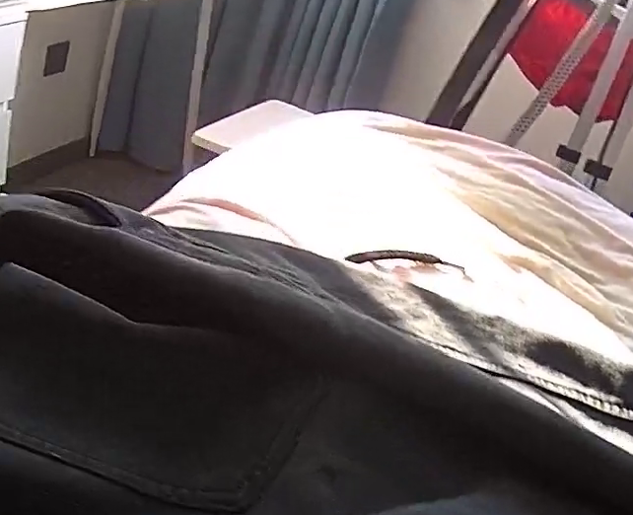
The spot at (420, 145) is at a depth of 792 mm.
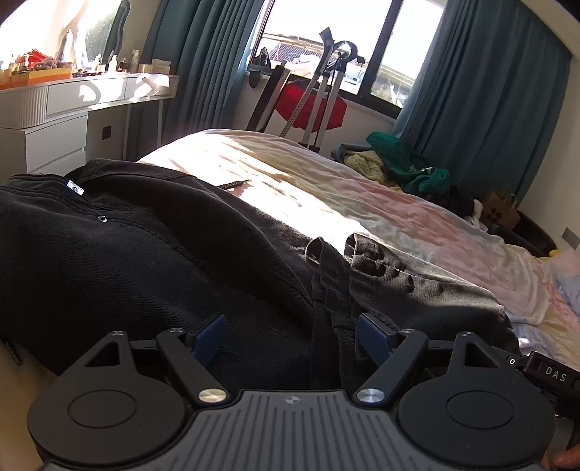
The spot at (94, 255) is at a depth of 153 mm.
